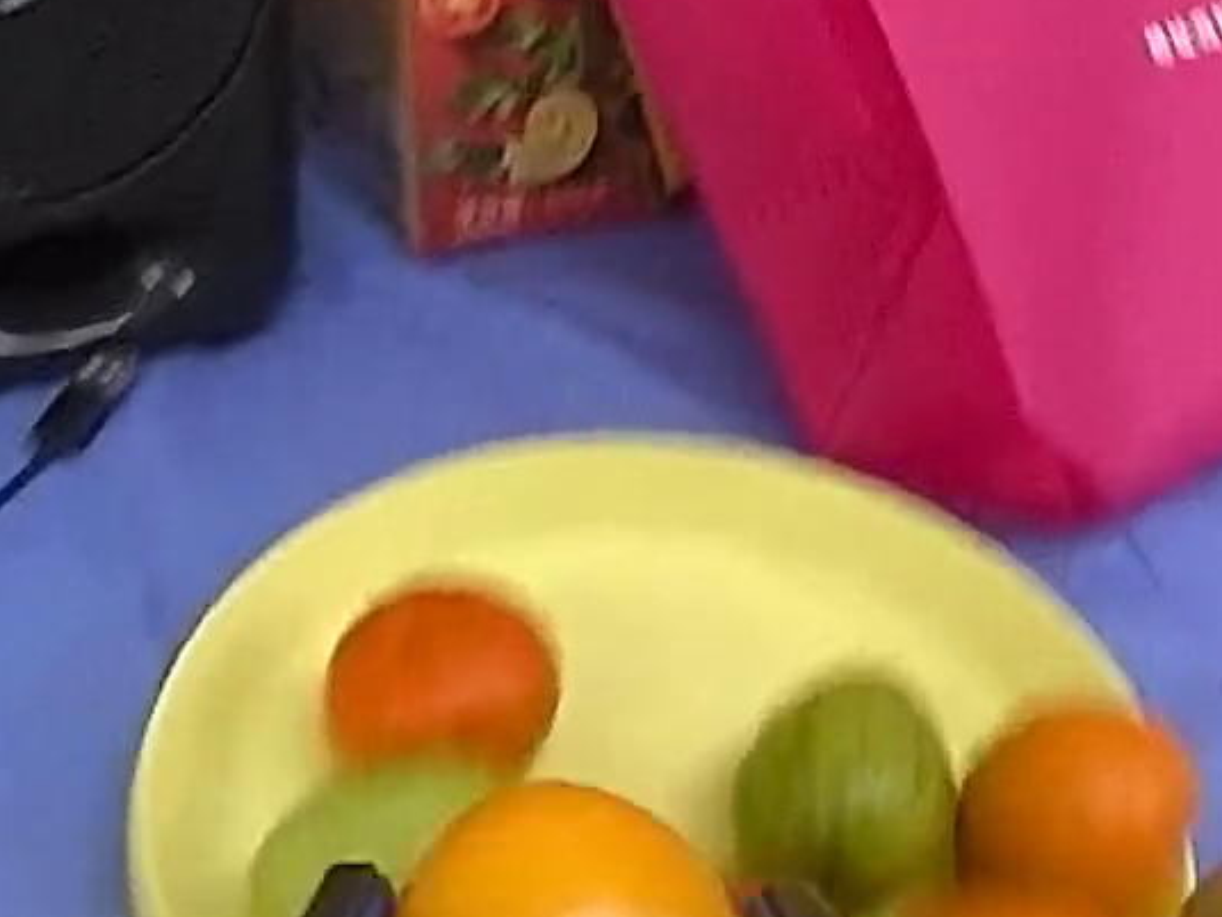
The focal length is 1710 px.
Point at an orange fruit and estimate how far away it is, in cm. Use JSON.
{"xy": [450, 671], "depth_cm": 28.5}
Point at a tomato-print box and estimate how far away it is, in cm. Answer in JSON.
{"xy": [461, 44], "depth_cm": 40.2}
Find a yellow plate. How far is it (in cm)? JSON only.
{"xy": [703, 578], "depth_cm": 34.8}
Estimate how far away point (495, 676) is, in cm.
28.6
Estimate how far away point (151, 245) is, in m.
0.389
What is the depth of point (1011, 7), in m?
0.335
